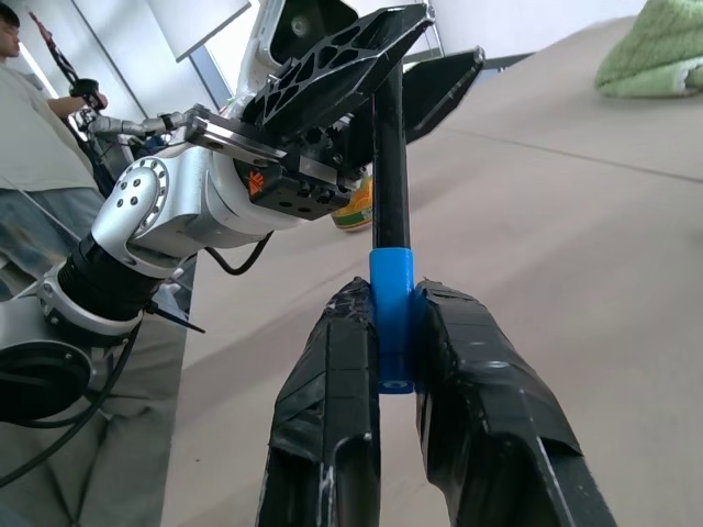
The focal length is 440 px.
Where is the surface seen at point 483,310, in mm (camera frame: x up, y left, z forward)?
(-9, -25, 79)

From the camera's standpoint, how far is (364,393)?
6.0 cm

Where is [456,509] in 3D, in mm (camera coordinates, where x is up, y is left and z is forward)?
(-37, -17, 65)

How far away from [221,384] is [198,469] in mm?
64

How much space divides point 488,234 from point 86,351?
0.284 m

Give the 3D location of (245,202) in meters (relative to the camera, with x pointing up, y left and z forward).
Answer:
(0.029, 0.048, 0.206)

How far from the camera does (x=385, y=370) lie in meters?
0.089

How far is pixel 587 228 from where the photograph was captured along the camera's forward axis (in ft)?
0.896

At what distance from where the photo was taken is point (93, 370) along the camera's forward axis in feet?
0.939

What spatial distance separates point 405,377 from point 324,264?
30.6 cm

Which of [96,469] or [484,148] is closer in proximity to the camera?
[484,148]

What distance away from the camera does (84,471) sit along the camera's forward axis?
80.1cm

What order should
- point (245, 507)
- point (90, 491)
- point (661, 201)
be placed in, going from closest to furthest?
point (245, 507)
point (661, 201)
point (90, 491)

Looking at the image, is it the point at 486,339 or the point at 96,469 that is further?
the point at 96,469

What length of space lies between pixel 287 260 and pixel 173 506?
0.242 metres

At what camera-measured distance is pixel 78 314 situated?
0.860ft

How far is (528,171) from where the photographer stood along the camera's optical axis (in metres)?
0.374

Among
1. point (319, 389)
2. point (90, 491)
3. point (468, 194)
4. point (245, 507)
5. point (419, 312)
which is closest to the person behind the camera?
point (319, 389)

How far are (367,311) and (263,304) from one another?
30.7 cm

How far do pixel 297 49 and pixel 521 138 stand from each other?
323mm

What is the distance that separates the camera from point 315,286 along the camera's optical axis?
1.199 feet

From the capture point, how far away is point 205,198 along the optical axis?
219 millimetres

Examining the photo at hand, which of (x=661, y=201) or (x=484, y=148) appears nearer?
(x=661, y=201)
